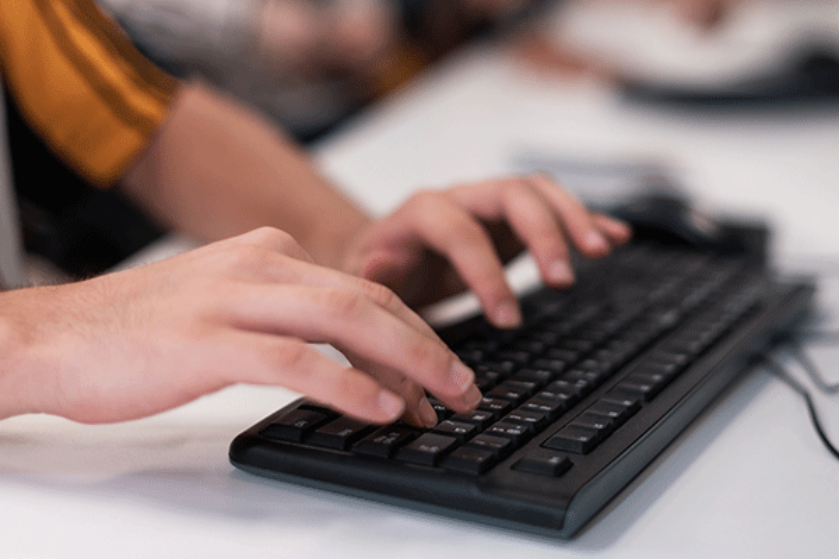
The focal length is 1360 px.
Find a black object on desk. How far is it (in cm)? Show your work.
Location: (557, 394)
Edge pixels: (246, 470), (808, 285)
Size in the image = √((808 − 246)² + (470 − 285)²) = 592 px
Real size ≈ 29.3 cm
Distance = focal length × real size ÷ size in the image = 1360 × 29.3 ÷ 592 = 67.3 cm
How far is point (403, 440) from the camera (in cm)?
62.6
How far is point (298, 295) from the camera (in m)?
0.614
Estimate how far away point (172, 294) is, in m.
0.629
